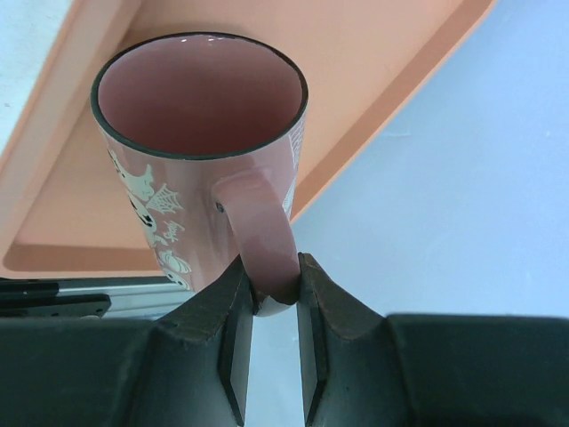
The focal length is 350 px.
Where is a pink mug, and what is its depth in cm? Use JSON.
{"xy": [198, 111], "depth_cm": 18.5}
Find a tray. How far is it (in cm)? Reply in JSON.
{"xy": [364, 53], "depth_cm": 24.8}
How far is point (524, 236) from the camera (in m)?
0.321
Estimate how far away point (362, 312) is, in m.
0.080
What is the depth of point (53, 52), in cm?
16.0
